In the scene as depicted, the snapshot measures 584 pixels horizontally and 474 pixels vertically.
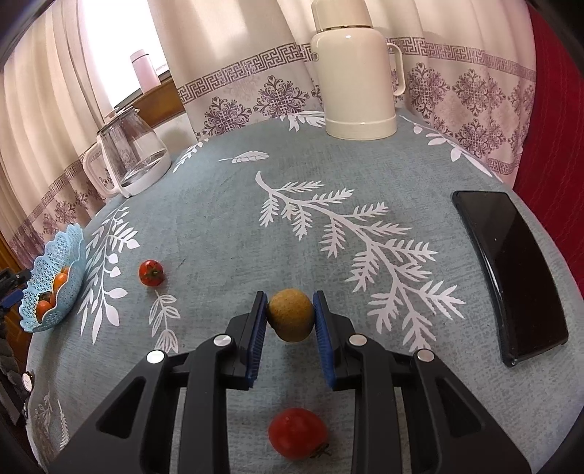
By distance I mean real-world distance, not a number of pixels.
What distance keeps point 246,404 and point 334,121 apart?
1.196 ft

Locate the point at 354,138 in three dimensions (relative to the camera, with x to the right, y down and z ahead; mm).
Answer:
(98, -156, 307)

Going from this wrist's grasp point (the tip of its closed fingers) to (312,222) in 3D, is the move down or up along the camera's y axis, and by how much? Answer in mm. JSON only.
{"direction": "up", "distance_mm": 52}

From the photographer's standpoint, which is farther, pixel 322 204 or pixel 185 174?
pixel 185 174

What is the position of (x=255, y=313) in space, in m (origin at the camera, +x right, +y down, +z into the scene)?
(-0.015, 0.032, 0.095)

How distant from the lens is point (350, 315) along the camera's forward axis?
0.427ft

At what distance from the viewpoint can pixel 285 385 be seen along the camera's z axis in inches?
4.26

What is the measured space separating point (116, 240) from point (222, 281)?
25.2cm

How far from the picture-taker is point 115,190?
39.0 cm

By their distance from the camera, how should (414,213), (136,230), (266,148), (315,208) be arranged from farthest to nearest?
(266,148), (136,230), (315,208), (414,213)

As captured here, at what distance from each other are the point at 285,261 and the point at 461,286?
0.436ft

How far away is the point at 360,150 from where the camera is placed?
27.9 centimetres

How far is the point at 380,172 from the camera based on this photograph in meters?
0.232

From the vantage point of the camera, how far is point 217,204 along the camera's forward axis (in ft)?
0.860

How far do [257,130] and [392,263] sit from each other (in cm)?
41.0

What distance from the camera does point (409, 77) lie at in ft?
1.259

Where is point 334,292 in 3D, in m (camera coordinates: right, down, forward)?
(0.030, 0.035, 0.144)

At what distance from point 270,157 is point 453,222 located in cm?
25.5

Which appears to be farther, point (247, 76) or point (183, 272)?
point (247, 76)

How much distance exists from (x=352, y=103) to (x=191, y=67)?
0.421 meters

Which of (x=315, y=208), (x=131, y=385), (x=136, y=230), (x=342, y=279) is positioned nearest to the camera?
(x=131, y=385)

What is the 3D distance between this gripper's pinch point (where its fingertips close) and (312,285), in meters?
0.028

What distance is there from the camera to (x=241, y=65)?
0.427 metres

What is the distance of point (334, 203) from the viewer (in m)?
0.210

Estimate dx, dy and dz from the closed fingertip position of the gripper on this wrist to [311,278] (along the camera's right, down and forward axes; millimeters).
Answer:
(14, -10, 28)

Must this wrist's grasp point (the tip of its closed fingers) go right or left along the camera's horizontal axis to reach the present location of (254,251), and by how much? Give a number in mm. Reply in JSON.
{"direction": "left", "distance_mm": 32}

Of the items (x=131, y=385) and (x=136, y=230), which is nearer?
(x=131, y=385)
